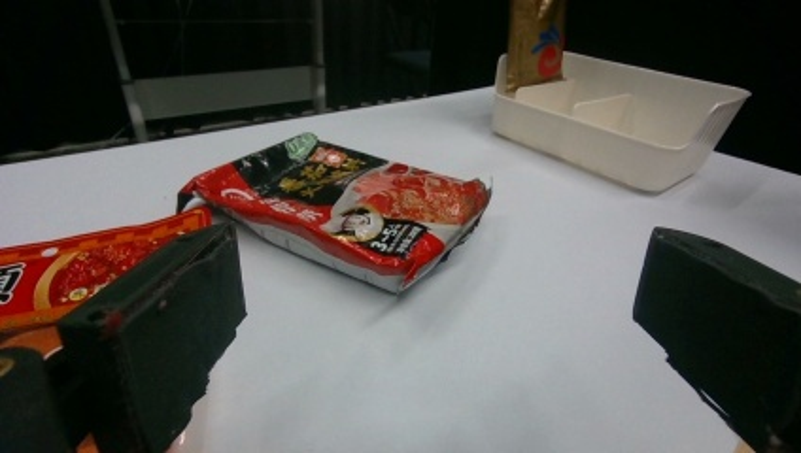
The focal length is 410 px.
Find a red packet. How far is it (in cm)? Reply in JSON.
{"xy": [84, 257], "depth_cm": 24.2}
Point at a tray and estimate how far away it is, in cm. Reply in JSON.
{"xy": [613, 155], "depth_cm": 40.6}
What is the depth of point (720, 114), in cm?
38.2
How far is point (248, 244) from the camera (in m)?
0.288
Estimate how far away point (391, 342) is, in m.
0.222
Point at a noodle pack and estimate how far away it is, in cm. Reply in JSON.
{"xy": [344, 210], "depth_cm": 27.4}
